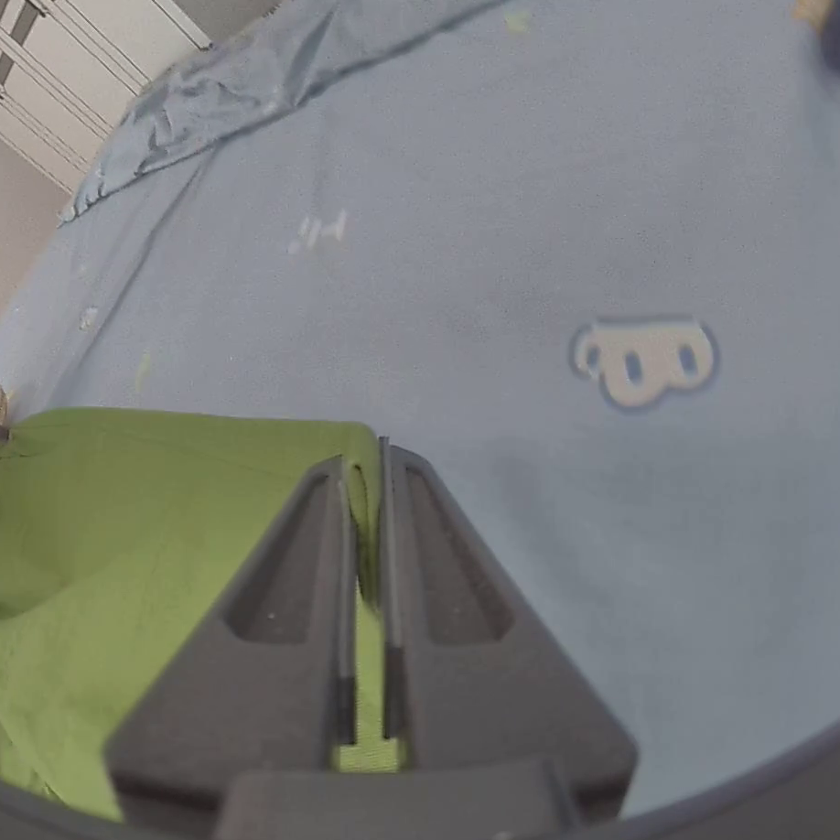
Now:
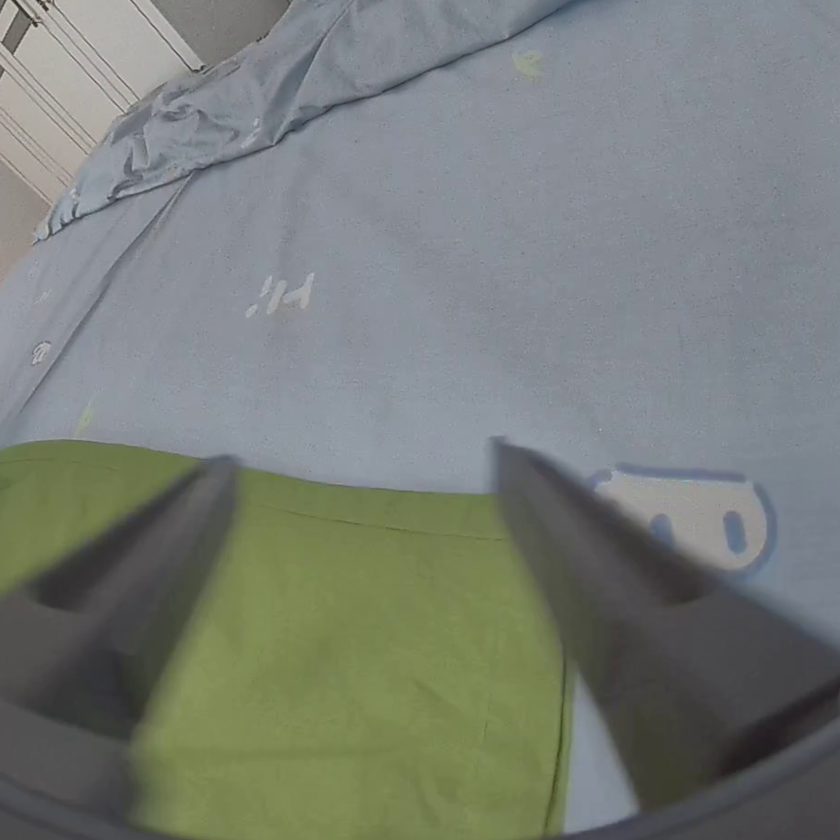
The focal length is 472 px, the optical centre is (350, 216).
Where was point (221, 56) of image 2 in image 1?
[230, 32]
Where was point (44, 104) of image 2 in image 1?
[56, 93]
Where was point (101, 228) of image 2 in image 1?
[130, 202]
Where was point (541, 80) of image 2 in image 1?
[530, 35]
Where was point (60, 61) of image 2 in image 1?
[70, 49]
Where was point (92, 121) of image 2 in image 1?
[105, 105]
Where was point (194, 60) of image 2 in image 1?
[203, 39]
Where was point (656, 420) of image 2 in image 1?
[623, 284]
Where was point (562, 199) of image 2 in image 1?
[548, 130]
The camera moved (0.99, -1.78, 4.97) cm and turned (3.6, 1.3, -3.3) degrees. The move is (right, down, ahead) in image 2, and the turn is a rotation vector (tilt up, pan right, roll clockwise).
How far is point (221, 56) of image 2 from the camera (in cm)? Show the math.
Same point in image 1: (230, 32)
Lens distortion: too large to triangulate
Depth ≈ 127.5 cm
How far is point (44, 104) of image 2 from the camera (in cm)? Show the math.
Same point in image 1: (56, 93)
Lens distortion: too large to triangulate
Depth ≈ 158.6 cm
